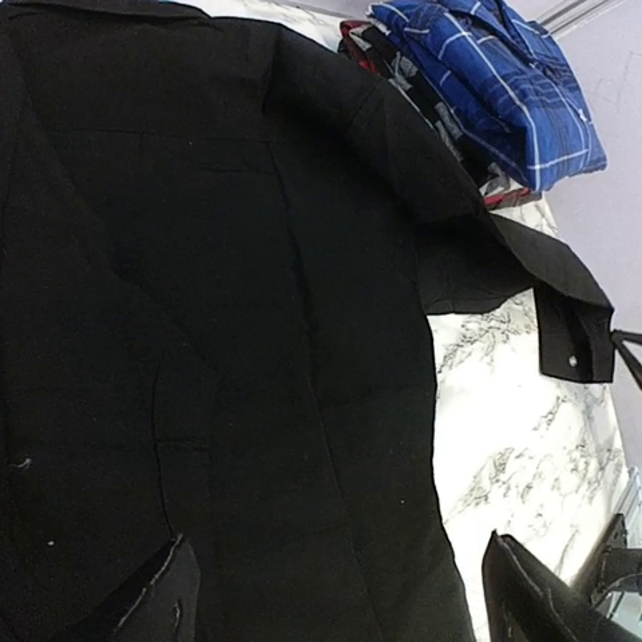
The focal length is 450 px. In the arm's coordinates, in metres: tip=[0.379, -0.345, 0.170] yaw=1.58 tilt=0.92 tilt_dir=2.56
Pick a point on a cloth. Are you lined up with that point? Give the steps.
Cloth: at (495, 66)
Spot straight below the gripper: (167, 503)
Error right in the image ≈ 0.167 m
Error up in the image ≈ 0.297 m
Image right, in the arm's axes = (cos(yaw), sin(yaw)) = (cos(1.58), sin(1.58)) = (-0.009, 1.000)
Image up, in the arm's axes = (-sin(yaw), cos(yaw)) = (-1.000, -0.009)
Move = error right · image right + error up · image up = 0.167 · (-0.009, 1.000) + 0.297 · (-1.000, -0.009) = (-0.299, 0.164) m
Target = tip + move = (0.379, -0.345) + (-0.299, 0.164) = (0.080, -0.181) m
Length of the move = √((-0.299)² + 0.164²) = 0.341 m
Lined up (within 0.02 m)? 0.341 ≥ 0.02, so no
